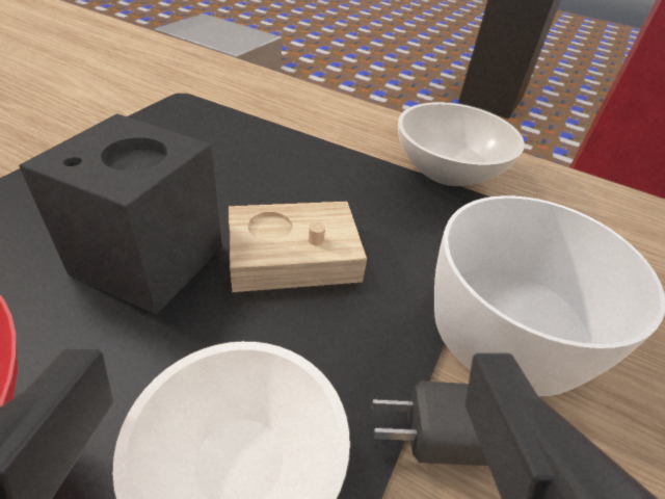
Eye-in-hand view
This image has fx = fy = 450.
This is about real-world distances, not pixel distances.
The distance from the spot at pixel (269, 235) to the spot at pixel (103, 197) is 9.7 centimetres.
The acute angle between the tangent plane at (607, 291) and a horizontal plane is 81°.
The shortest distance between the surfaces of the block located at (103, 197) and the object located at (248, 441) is 5.0 centimetres.
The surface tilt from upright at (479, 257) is 13°.
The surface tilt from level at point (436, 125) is 57°.
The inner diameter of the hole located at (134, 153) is 3.0 centimetres.
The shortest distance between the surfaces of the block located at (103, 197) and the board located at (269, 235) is 0.5 centimetres.
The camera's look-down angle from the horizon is 43°.
